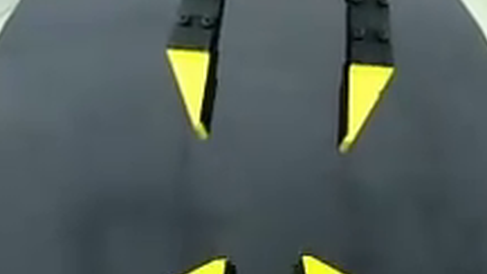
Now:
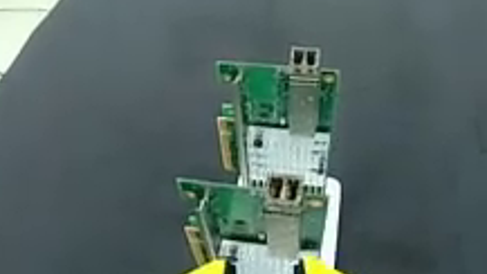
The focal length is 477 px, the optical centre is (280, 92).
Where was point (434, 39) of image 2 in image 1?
[384, 198]
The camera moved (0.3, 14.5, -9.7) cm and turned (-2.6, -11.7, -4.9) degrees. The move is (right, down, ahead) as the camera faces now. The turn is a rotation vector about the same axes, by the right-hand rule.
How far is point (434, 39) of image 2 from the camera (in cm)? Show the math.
Match in image 1: (384, 198)
Lens distortion: too large to triangulate
Depth ≈ 49.0 cm
